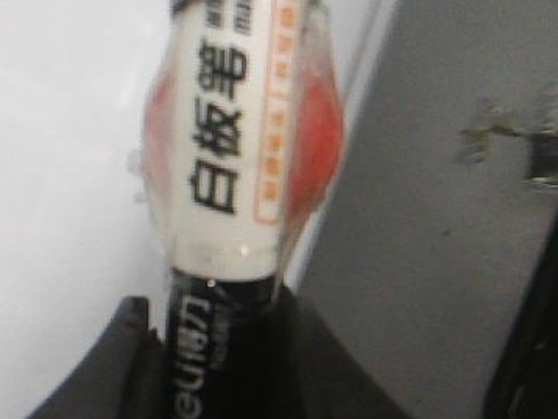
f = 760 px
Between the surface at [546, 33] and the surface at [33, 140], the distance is 83.9 cm.
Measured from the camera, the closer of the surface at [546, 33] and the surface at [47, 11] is the surface at [47, 11].
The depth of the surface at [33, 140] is 27.9 cm.
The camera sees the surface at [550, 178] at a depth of 97.2 cm.
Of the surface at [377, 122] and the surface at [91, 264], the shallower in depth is the surface at [91, 264].
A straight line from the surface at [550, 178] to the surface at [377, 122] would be 21.9 cm long.
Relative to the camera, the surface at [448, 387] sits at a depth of 98.0 cm.
